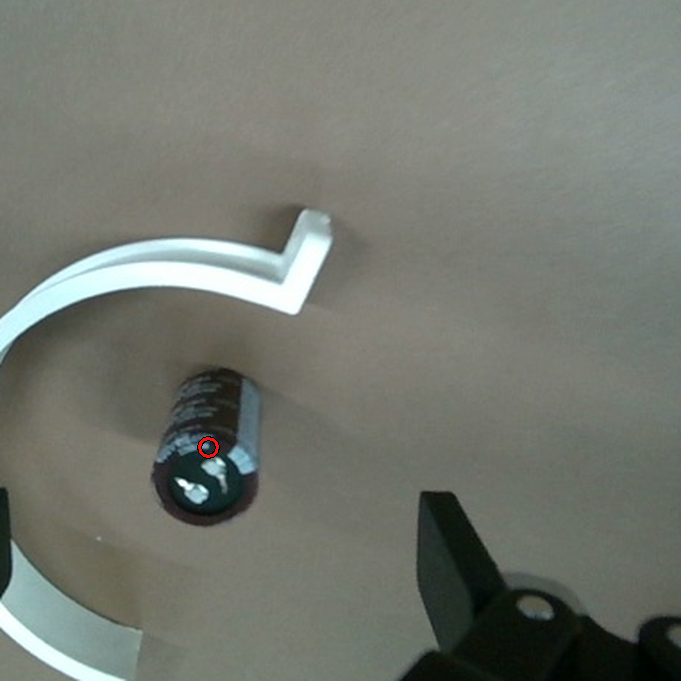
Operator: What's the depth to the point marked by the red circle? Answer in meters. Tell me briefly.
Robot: About 0.185 m.
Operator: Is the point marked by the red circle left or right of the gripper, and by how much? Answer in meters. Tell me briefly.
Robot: Estimate: 0.003 m left.
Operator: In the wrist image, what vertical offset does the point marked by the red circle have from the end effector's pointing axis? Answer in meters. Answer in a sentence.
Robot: Offset is 0.013 m up.
